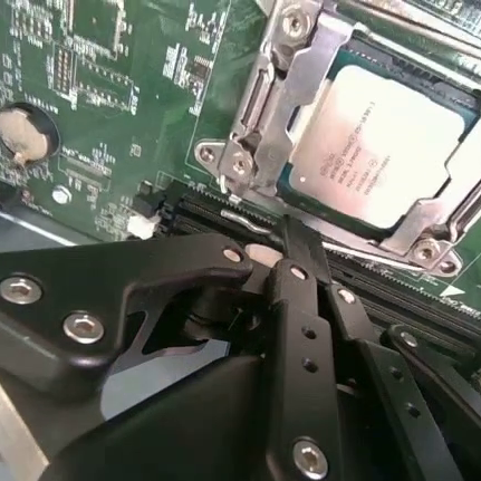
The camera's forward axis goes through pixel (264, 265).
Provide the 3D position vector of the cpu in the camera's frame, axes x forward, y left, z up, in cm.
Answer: (12.8, -3.6, 3.7)
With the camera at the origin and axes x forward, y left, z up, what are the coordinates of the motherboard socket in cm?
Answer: (14.5, 0.7, 3.5)
